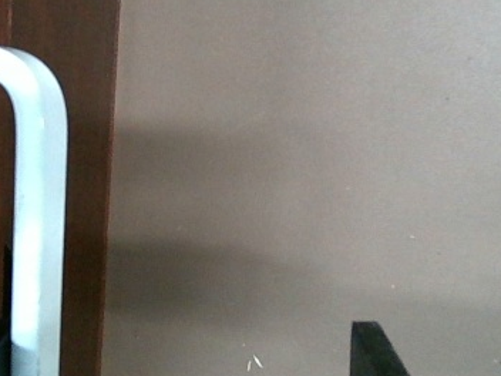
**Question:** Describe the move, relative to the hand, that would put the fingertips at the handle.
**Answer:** 36mm to the left, 78mm up and 26mm back.

